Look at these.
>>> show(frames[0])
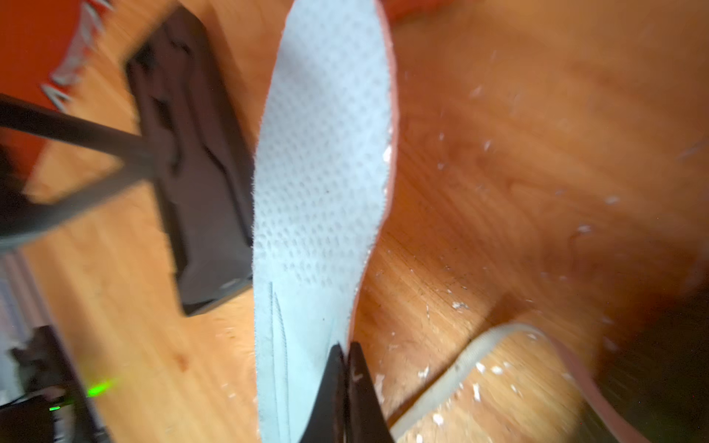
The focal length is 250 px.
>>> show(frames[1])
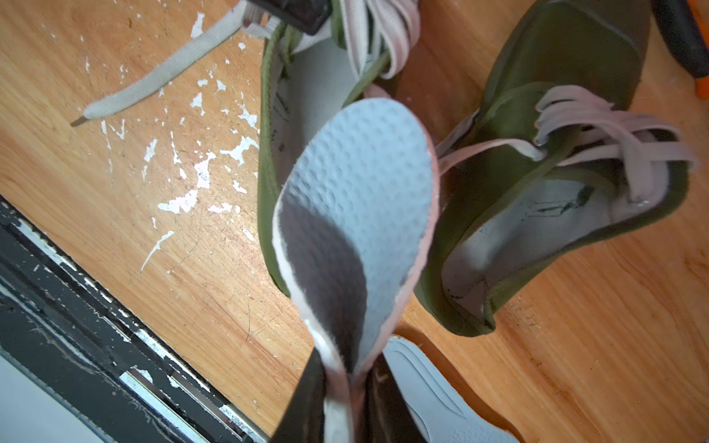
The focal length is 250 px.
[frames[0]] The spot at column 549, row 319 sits 13.2 cm from the camera.
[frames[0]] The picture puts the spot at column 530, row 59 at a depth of 14.6 cm.
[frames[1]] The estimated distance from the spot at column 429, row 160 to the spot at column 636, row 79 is 20.3 cm.
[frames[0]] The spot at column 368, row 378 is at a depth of 7.6 cm.
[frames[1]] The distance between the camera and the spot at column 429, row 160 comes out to 8.9 cm.
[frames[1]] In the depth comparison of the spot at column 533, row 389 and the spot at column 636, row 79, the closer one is the spot at column 636, row 79.
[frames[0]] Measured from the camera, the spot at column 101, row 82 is 30.9 cm away.
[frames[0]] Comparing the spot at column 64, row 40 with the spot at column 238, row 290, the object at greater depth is the spot at column 64, row 40.
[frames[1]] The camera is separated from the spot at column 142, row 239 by 23.2 cm.
